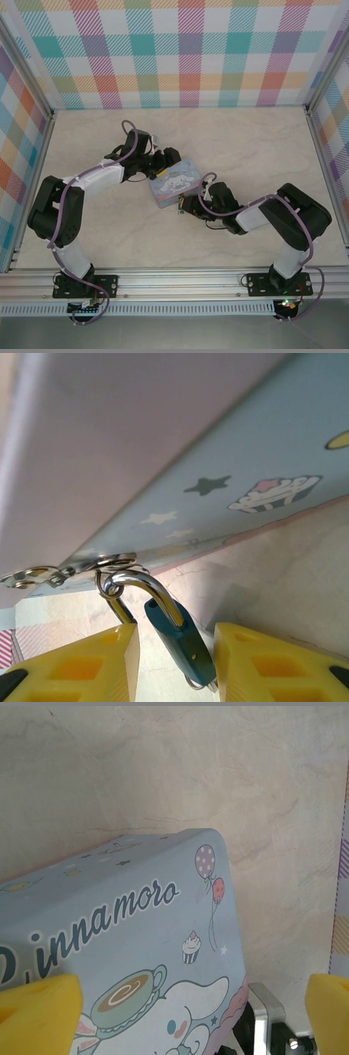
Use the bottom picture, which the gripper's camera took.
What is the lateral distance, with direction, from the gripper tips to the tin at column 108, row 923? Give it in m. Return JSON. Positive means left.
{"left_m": 0.031}
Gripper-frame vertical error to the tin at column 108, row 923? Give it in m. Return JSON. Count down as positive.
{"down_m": -0.012}
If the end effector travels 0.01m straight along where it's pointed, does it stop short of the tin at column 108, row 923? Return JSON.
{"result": true}
